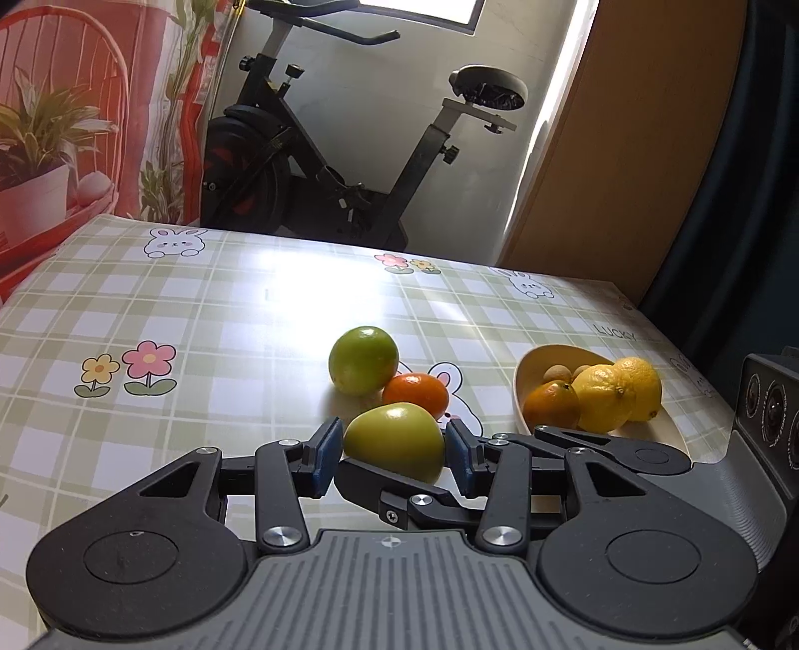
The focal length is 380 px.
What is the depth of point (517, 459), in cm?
9.5
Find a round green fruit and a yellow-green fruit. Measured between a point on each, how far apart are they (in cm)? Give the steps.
Round green fruit: at (363, 368), depth ≈ 23.5 cm
Yellow-green fruit: at (395, 438), depth ≈ 14.2 cm
Difference across the image ≈ 2.7 cm
Depth difference = 23.5 − 14.2 = 9.3 cm
Total distance = √(difference across the image² + depth difference²) = √(2.7² + 9.3²) = 9.7 cm
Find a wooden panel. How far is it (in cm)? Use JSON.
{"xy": [624, 150], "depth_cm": 52.0}
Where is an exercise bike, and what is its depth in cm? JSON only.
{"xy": [409, 177], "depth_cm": 95.4}
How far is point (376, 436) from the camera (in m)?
0.14
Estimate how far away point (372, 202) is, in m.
1.02
